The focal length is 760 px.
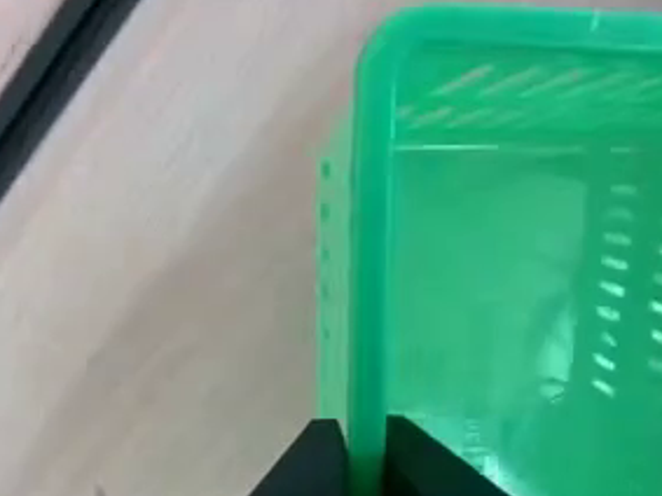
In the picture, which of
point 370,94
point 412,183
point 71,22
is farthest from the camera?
point 71,22

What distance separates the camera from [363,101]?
8.5 centimetres

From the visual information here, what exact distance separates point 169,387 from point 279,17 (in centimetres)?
9.8

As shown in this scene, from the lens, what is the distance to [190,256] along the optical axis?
19.3 centimetres

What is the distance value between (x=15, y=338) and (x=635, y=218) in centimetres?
15.5

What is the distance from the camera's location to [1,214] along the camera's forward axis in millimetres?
187

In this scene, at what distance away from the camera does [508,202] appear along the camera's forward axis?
0.584 ft

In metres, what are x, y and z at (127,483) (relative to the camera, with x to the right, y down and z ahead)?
(-0.055, 0.063, 0.195)

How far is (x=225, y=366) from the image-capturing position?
19.6cm

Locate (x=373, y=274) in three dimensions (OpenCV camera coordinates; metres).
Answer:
(0.005, 0.003, 0.085)

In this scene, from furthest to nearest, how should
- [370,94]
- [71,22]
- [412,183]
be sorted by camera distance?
[71,22], [412,183], [370,94]

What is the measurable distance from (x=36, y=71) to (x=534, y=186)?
13.2cm

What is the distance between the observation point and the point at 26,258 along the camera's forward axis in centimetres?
18.9

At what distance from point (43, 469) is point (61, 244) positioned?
0.061 metres

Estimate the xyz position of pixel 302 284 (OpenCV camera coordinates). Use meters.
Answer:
(-0.008, 0.010, 0.197)

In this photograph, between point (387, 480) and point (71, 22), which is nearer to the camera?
point (387, 480)

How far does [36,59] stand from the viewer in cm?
20.6

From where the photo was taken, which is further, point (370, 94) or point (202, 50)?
point (202, 50)

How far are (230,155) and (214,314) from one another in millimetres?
41

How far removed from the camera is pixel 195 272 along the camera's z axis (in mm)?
194

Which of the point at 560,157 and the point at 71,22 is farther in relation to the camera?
the point at 71,22

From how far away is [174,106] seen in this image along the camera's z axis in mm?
191

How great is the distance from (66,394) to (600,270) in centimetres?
13.7
